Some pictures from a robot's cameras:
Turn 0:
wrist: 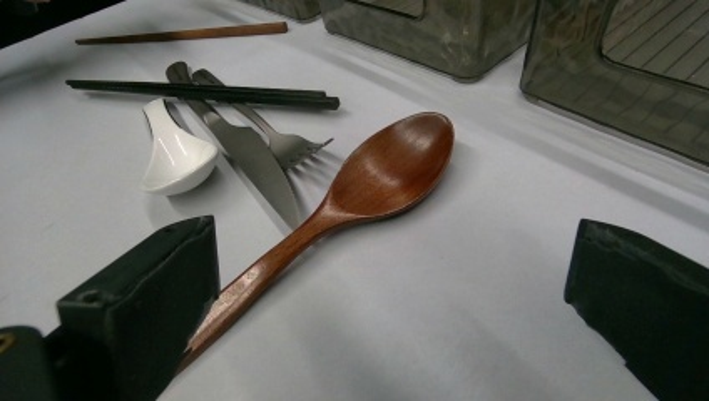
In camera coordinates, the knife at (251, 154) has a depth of 202 millimeters.
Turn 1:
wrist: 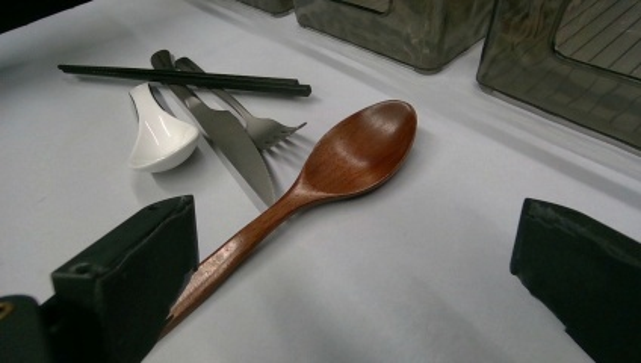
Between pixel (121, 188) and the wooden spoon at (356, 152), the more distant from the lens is pixel (121, 188).
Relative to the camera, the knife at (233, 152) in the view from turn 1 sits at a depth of 189 millimeters.
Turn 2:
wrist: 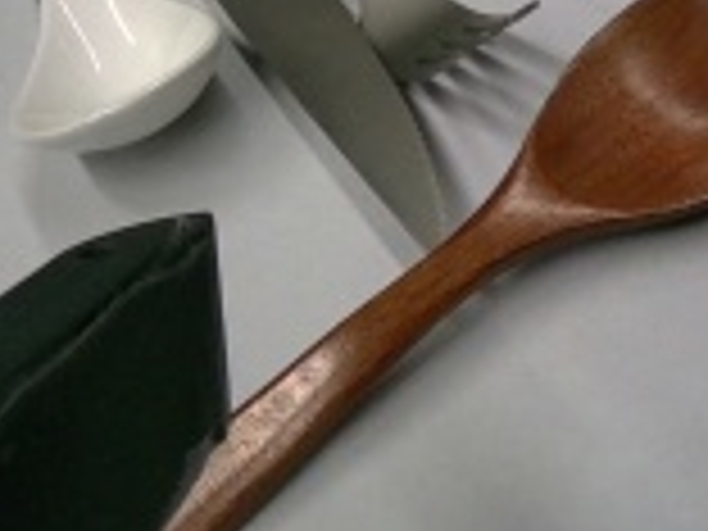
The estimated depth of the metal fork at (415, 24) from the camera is 202 millimeters.
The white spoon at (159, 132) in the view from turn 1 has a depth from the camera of 200 millimeters.
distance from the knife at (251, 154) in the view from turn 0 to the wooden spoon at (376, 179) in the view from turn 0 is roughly 79 millimeters
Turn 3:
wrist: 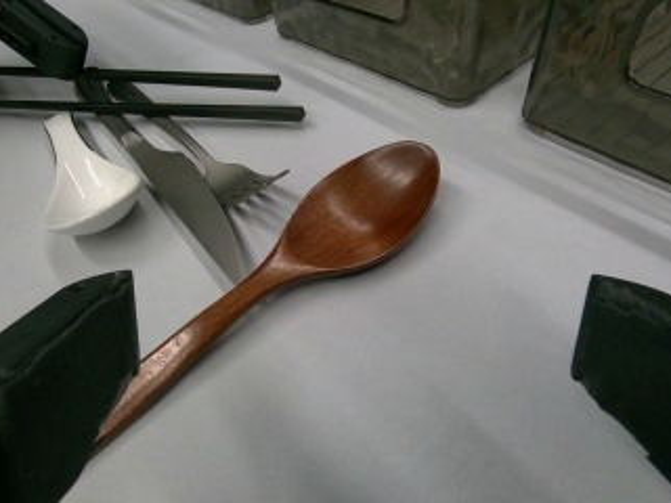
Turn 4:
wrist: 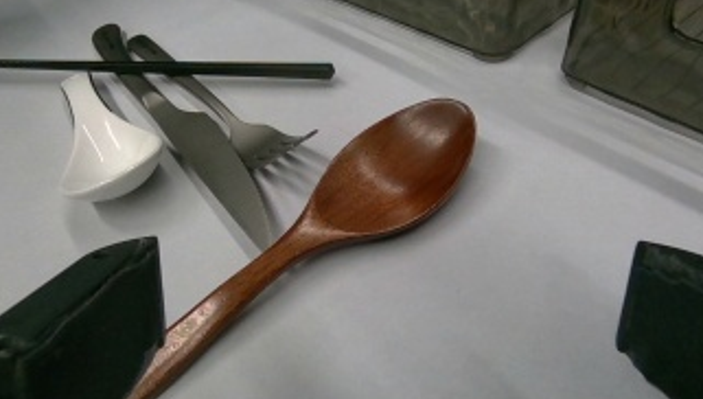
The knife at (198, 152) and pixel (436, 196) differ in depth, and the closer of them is pixel (436, 196).
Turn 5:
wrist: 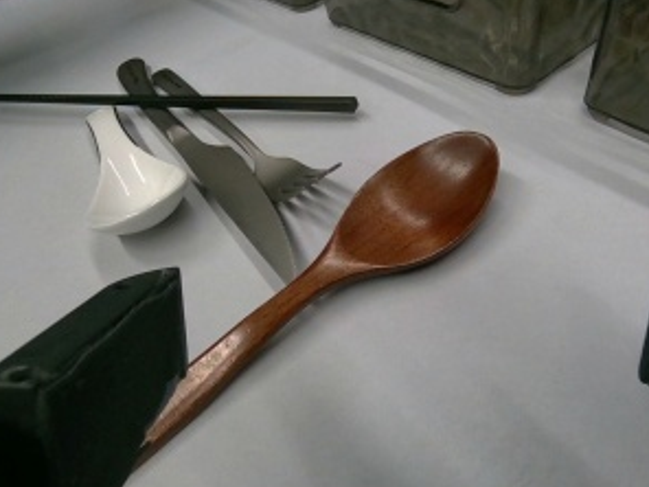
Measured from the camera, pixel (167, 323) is 78 millimeters away.
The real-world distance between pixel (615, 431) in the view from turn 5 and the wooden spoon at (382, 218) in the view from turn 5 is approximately 91 millimeters.
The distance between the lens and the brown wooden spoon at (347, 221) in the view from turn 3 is 163 millimeters.
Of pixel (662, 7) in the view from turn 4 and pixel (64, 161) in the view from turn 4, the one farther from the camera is pixel (64, 161) in the view from turn 4.
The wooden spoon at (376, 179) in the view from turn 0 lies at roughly 163 millimeters from the camera.
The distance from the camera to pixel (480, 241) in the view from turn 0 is 146 millimeters.
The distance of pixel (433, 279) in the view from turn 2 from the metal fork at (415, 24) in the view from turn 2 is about 70 millimeters.
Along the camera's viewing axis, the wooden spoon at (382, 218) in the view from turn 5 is 162 millimeters out.
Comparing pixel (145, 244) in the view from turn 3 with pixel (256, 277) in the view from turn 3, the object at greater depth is pixel (145, 244) in the view from turn 3.
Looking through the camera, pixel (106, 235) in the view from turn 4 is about 181 millimeters away.
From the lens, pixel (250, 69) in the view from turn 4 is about 228 millimeters away.
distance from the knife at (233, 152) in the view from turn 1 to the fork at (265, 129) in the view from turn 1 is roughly 25 millimeters
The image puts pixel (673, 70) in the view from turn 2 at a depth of 156 millimeters.
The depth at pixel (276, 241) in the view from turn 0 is 164 millimeters.
